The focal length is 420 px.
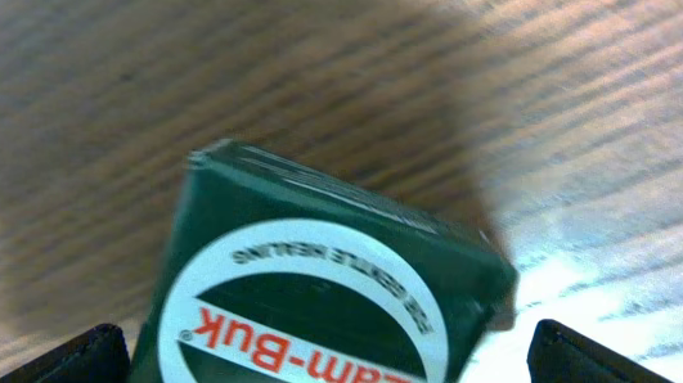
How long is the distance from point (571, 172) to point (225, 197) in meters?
0.08

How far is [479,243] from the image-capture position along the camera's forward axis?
0.280ft

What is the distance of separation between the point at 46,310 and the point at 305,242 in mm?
84

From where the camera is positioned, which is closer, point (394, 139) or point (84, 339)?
point (84, 339)

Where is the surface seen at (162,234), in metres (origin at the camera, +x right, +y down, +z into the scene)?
(-0.045, 0.011, 0.103)

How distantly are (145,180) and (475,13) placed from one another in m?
0.09

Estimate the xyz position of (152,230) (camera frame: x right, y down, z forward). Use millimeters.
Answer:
(-48, 10, 103)

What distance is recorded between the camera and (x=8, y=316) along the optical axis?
0.354 ft

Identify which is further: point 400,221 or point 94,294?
point 94,294

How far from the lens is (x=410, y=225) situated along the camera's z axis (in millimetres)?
78

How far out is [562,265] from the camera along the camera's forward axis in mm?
104

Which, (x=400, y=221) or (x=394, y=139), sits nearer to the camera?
(x=400, y=221)

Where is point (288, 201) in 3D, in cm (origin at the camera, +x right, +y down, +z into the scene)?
(-0.9, 0.2, 7.4)

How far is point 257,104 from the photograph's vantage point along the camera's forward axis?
0.10 metres

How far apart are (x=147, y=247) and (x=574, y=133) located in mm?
107

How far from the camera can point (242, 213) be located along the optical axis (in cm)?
7.4

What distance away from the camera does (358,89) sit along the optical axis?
0.10m

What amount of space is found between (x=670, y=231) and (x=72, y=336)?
0.15 m

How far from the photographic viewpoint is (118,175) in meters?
0.10

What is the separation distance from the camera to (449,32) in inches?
3.72

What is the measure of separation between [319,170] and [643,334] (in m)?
0.09
